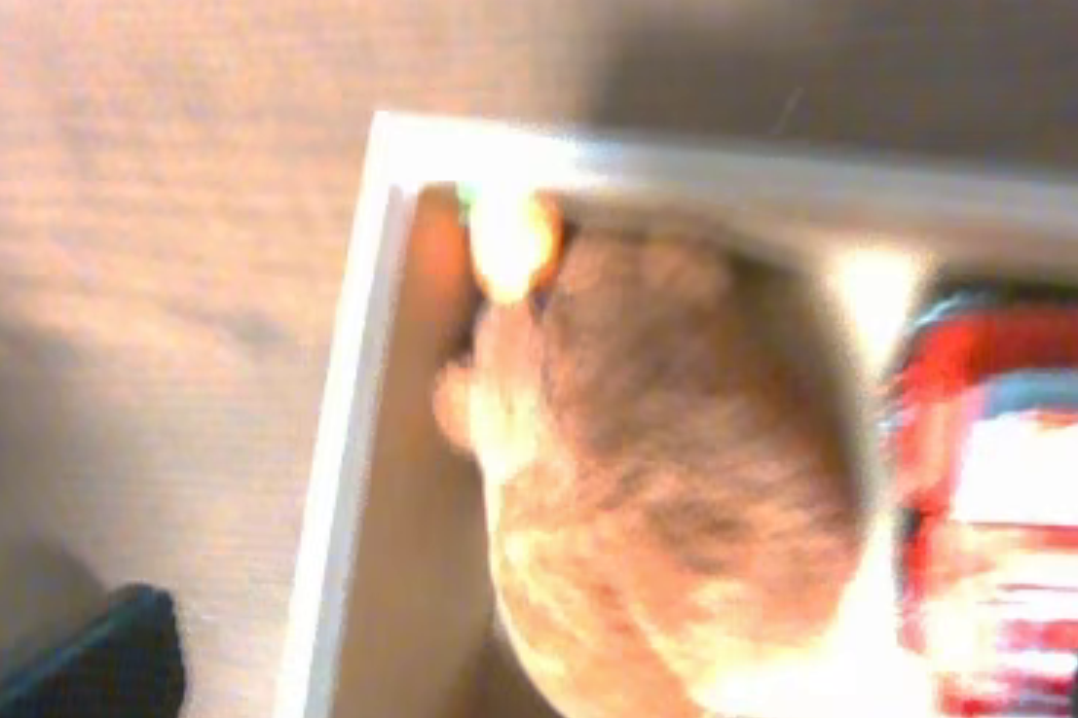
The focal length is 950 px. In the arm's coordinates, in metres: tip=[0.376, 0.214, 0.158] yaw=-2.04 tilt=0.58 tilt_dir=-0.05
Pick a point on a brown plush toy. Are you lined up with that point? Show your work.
Brown plush toy: at (670, 503)
Spot straight below the gripper: (730, 558)
Gap right in the picture ≈ -0.010 m
Gap up in the picture ≈ 0.009 m
Picture right, in the arm's axes = (cos(yaw), sin(yaw)) = (cos(-2.04), sin(-2.04)) = (-0.452, -0.892)
Picture up, in the arm's axes = (-sin(yaw), cos(yaw)) = (0.892, -0.452)
Move = gap right · picture right + gap up · picture up = -0.010 · (-0.452, -0.892) + 0.009 · (0.892, -0.452) = (0.013, 0.005) m
Target = tip + move = (0.376, 0.214) + (0.013, 0.005) = (0.389, 0.219) m
Distance to move = √(0.013² + 0.005²) = 0.014 m
Lined up (within 0.02 m)? 0.014 < 0.02, so yes
